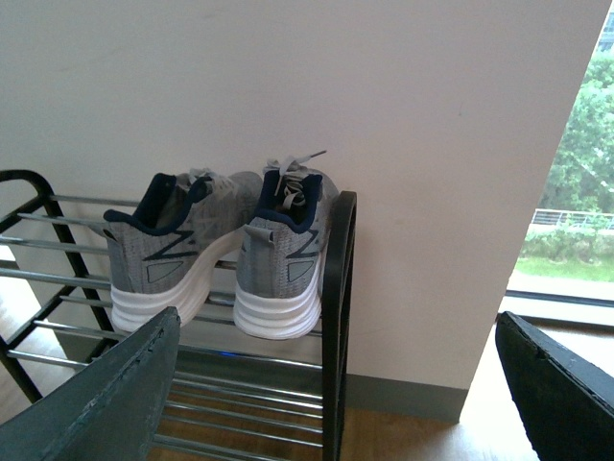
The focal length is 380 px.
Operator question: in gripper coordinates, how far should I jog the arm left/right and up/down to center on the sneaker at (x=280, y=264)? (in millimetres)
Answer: 30 mm to the left, then 105 mm down.
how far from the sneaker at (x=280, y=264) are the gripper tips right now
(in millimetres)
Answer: 209 mm.
